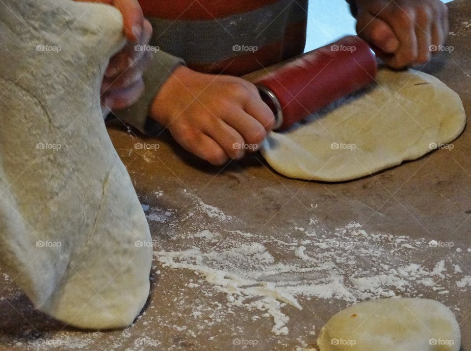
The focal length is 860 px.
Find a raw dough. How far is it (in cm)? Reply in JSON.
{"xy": [370, 130], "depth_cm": 89.9}
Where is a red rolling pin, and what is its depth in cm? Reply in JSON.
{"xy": [318, 80], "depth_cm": 89.2}
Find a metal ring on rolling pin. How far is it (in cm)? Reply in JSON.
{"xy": [275, 105], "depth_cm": 87.3}
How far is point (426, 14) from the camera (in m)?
0.978
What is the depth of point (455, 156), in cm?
87.1
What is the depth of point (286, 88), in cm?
87.7
